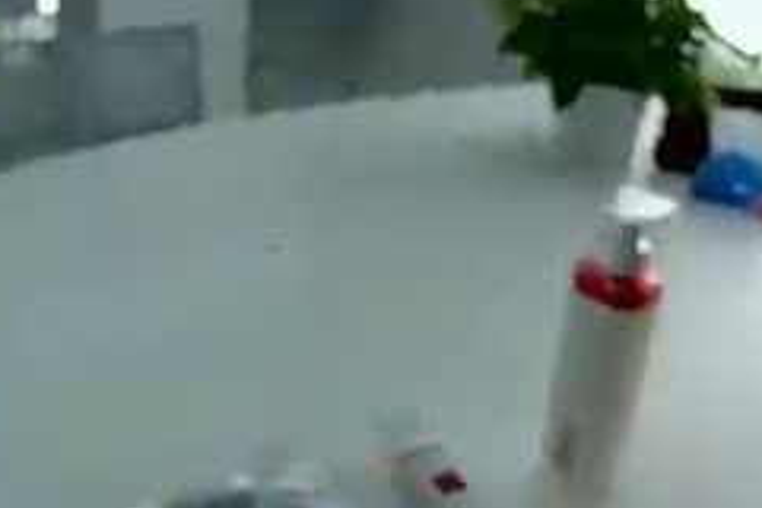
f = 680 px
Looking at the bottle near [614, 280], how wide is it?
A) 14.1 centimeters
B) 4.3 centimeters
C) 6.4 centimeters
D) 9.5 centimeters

B

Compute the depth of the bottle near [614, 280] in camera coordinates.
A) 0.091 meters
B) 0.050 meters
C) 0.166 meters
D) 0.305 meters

D

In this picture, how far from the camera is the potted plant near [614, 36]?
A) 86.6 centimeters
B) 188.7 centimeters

A

